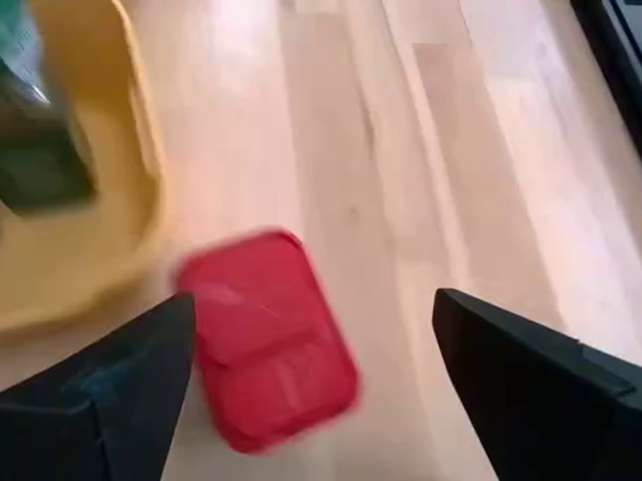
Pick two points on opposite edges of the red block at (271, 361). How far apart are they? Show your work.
Real size ≈ 6.3 cm
Edge pixels: (222, 244), (300, 431)
Apparent size = √((300 - 222)² + (431 - 244)²) = 203 px
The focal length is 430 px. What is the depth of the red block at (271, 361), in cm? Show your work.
Depth = focal length × real size / apparent size = 430 × 6.3 / 203 = 13.3 cm
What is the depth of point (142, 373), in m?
0.075
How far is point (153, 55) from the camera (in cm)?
26.9
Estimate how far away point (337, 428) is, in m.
0.207
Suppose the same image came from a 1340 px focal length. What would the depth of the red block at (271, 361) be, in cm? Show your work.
Depth = focal length × real size / apparent size = 1340 × 6.3 / 203 = 41.6 cm
